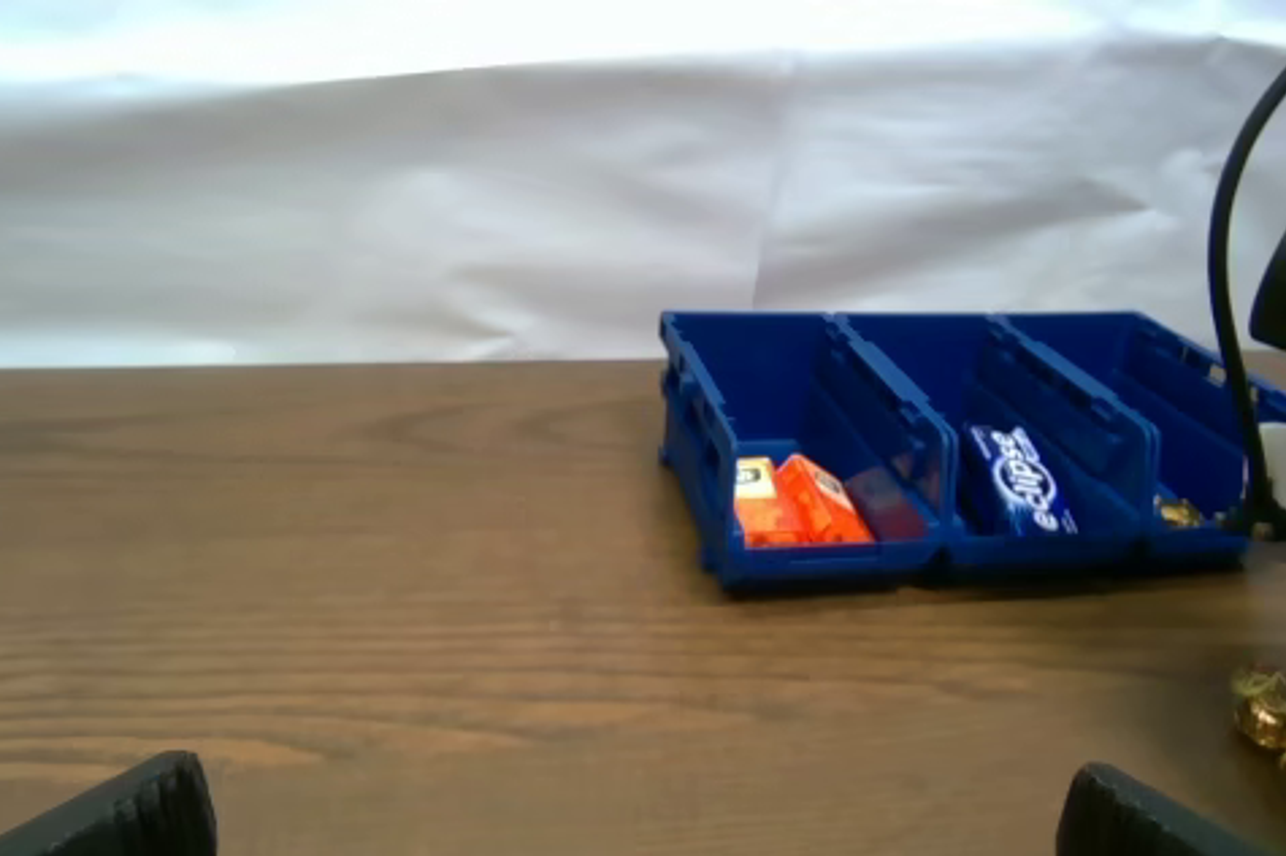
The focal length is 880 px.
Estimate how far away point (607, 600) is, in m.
0.398
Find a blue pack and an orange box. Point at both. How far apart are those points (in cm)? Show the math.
Blue pack: pixel (1019, 502), depth ≈ 41.9 cm
Orange box: pixel (813, 488), depth ≈ 41.9 cm
Gap across the image ≈ 9.9 cm
Depth gap = 41.9 − 41.9 = 0.0 cm
Distance = √(gap across the image² + depth gap²) = √(9.9² + 0.0²) = 9.9 cm
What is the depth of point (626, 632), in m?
0.380
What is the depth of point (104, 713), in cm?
32.7
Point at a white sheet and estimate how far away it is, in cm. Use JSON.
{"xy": [182, 180], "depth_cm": 52.4}
